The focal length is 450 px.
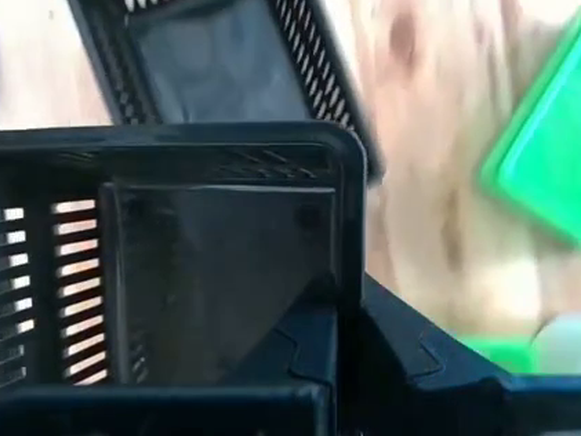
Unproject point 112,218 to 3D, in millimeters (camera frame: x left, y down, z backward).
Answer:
(60, 0, -151)

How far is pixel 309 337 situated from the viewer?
7.1 cm

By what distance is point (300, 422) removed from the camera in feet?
0.115

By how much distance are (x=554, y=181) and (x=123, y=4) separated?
28.0 cm

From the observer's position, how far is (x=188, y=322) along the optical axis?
148 millimetres

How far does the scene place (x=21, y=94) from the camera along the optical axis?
262mm

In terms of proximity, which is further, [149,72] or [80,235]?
[149,72]

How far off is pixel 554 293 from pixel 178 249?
245 millimetres

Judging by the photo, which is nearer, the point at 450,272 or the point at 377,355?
the point at 377,355

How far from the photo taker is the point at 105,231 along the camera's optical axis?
0.151m

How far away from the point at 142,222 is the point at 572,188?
10.31 inches

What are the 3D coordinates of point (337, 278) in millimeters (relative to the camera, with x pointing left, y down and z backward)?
(-9, 11, -85)

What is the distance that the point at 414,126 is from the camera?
0.276 metres

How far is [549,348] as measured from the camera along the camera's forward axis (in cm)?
27.8

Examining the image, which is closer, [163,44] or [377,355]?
[377,355]

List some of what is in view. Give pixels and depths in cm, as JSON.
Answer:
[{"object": "black basket", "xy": [167, 268], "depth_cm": 14.8}]

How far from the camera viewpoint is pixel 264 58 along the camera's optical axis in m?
0.270

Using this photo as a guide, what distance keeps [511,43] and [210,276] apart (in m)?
0.251
